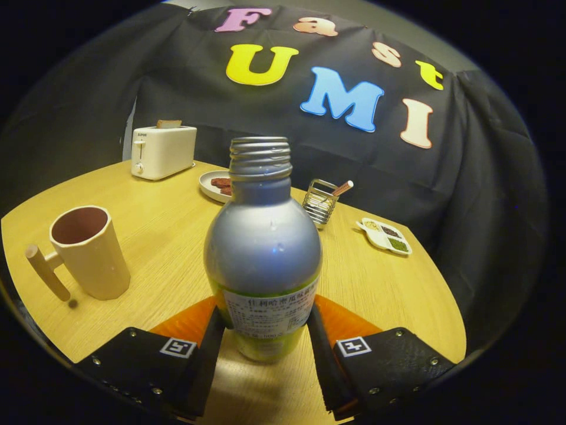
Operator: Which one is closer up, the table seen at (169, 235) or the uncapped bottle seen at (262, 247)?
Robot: The uncapped bottle.
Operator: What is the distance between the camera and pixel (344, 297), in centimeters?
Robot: ~25.5 centimeters.
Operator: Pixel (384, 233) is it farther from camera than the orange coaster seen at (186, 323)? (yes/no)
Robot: Yes.
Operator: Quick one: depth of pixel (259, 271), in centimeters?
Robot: ~7.2 centimeters.
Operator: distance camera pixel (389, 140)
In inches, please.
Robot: ~25.7 inches.
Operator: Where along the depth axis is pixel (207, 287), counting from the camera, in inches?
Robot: ~8.1 inches.
